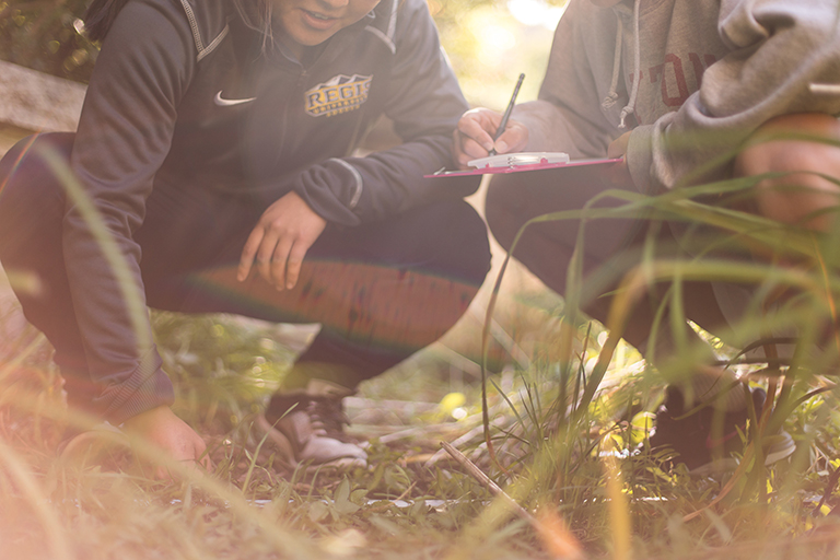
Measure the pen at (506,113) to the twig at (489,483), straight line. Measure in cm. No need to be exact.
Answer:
59
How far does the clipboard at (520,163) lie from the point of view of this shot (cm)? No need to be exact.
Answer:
97
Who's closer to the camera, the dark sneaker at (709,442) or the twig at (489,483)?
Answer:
twig
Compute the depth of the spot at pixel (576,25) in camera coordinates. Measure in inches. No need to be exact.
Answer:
42
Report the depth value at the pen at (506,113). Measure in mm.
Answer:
1050
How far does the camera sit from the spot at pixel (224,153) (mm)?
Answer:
1115
